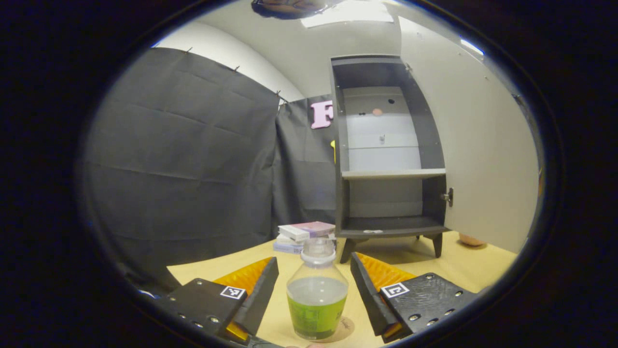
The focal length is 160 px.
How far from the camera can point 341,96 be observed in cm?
67.3

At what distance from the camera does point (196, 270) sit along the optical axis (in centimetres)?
31.0

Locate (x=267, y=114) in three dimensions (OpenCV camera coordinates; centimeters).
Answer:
(-39.9, -67.9, 135.0)

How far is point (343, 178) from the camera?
19.71 inches

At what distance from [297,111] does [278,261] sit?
146.3 cm

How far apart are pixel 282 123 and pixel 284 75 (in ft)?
6.826

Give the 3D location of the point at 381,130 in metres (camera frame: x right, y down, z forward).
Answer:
(0.393, -0.285, 0.737)

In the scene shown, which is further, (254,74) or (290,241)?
(254,74)

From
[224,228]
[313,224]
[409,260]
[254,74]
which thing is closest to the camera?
[409,260]

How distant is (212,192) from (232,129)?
535mm

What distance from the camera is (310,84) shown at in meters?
2.779

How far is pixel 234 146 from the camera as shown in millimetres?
1021

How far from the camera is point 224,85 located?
2.966ft

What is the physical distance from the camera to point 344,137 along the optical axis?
621 millimetres

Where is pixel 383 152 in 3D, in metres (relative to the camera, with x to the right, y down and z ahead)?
(0.384, -0.141, 0.723)

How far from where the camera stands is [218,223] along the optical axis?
2.774 ft

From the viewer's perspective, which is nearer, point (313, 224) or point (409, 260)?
point (409, 260)

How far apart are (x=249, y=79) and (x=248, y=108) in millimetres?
401

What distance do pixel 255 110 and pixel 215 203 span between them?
952mm

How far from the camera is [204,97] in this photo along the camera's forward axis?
2.537 ft

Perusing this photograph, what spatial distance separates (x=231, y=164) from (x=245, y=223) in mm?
486

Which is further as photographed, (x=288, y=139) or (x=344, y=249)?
(x=288, y=139)

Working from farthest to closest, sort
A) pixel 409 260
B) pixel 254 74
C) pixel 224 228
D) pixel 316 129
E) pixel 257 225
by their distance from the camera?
1. pixel 254 74
2. pixel 316 129
3. pixel 257 225
4. pixel 224 228
5. pixel 409 260
